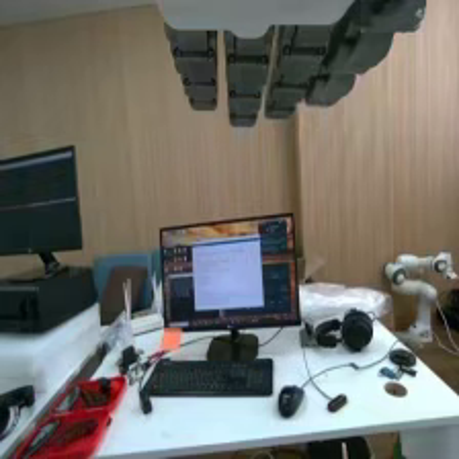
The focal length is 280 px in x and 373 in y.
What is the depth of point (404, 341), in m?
2.557
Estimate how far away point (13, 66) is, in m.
2.653
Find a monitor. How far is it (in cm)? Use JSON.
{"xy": [236, 275], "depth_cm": 108.6}
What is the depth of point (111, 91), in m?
2.648
